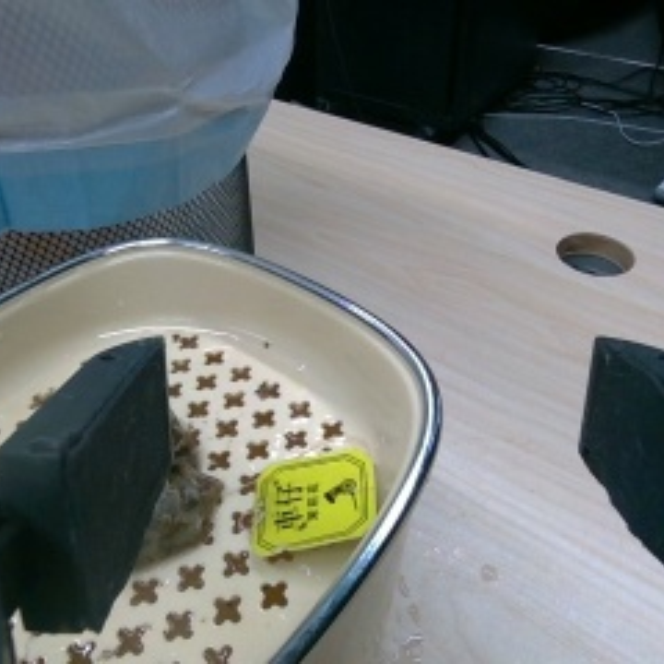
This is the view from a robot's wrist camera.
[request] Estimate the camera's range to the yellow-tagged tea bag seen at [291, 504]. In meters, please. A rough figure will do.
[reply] 0.15m
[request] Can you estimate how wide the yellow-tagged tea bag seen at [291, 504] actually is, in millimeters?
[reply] 31mm
